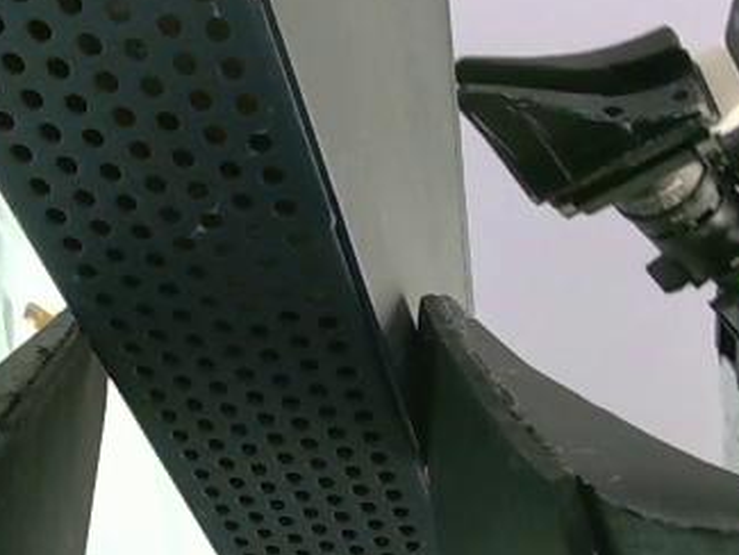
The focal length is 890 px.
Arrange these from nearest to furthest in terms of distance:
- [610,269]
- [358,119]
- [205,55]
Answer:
[205,55]
[358,119]
[610,269]

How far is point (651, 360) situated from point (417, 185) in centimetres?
85.2

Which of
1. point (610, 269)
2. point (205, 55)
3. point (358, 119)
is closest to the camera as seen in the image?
point (205, 55)

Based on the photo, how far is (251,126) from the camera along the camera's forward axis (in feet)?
0.334

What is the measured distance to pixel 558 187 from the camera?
0.491 meters

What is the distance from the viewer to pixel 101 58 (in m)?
0.096

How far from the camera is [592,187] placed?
48.7 centimetres

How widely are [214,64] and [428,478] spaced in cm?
7.6

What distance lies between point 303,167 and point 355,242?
0.048 ft

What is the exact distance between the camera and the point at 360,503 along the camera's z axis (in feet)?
0.489

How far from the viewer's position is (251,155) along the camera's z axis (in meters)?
0.104

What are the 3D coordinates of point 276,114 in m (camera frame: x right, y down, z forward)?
(-0.011, -0.019, 0.101)

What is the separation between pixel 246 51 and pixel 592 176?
411 millimetres

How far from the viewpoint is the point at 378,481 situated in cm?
14.5

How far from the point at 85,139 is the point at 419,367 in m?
0.066

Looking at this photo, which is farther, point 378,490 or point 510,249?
point 510,249

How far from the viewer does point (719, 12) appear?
35.00 inches

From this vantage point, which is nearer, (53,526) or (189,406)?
(53,526)

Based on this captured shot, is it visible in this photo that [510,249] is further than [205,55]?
Yes

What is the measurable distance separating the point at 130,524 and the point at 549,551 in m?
0.652

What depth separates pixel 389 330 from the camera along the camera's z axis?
5.09 inches

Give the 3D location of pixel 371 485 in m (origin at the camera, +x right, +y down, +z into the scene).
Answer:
(0.000, 0.033, 0.146)

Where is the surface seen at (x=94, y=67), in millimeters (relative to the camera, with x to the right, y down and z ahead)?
(-31, -24, 97)
